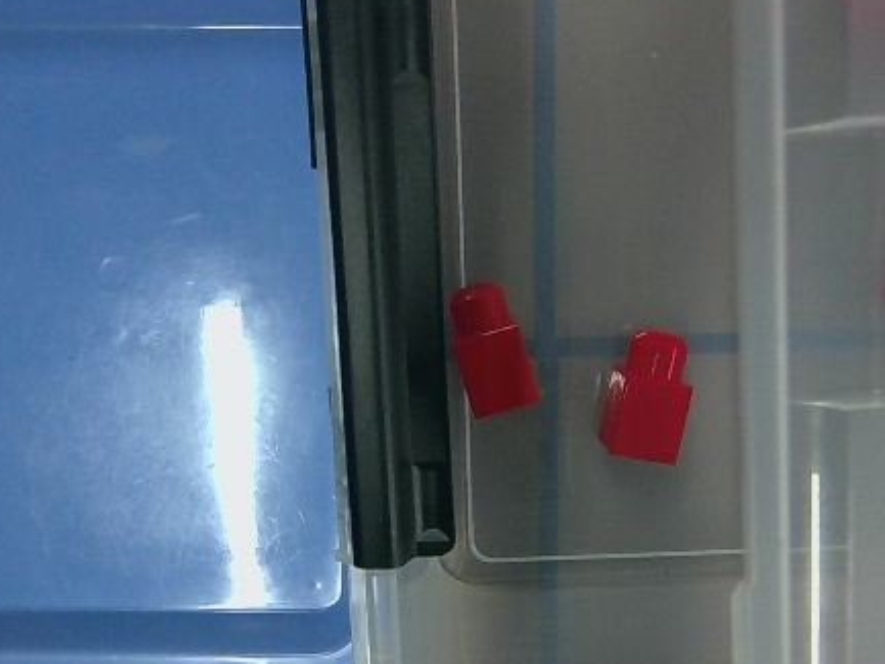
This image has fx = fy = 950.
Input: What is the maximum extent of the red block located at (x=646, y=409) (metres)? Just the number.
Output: 0.058
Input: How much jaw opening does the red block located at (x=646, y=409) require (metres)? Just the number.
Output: 0.036
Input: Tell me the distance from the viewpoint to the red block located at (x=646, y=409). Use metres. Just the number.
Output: 0.420
